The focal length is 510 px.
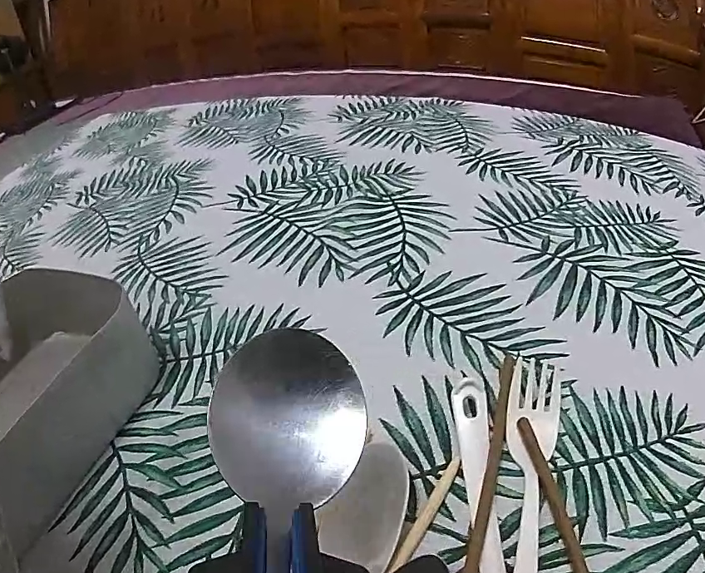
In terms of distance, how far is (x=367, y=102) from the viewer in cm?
61.0

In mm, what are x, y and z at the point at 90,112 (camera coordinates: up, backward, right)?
(591, -1412, -791)

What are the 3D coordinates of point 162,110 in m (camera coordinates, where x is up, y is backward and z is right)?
(0.293, -0.745, -0.286)

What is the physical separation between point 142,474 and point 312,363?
0.127 meters

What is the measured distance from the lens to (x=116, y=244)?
1.300ft

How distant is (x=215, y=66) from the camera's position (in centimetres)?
141.7

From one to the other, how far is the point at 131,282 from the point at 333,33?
1.121 m

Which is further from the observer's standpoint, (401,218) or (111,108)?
(111,108)

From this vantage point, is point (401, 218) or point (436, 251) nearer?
point (436, 251)

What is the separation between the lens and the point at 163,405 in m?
0.246

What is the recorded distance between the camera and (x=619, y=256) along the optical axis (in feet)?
1.031

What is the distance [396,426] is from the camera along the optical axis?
0.729ft

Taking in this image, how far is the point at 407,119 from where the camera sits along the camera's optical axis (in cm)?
54.5

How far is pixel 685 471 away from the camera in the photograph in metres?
0.186

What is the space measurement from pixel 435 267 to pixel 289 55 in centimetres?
119.6

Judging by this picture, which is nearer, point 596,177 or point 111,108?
point 596,177

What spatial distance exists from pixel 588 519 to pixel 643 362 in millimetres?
102

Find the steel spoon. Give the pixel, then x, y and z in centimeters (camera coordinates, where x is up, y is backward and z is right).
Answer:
[287, 408], at (-3.3, -13.3, -1.7)
